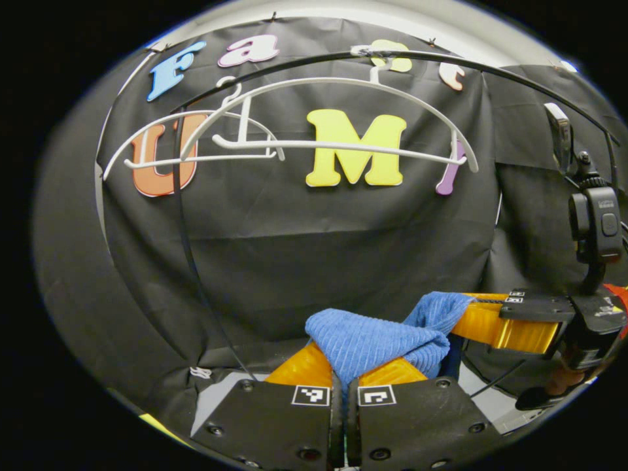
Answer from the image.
camera range to pixel [458, 177]: 65.8 centimetres
pixel [257, 118] camera distance: 52.0 centimetres
pixel [429, 167] compared to pixel [386, 386], nearer: pixel [386, 386]
which farther pixel [207, 171] or pixel [380, 292]: pixel [380, 292]
estimated depth of pixel [455, 206]: 71.2 centimetres
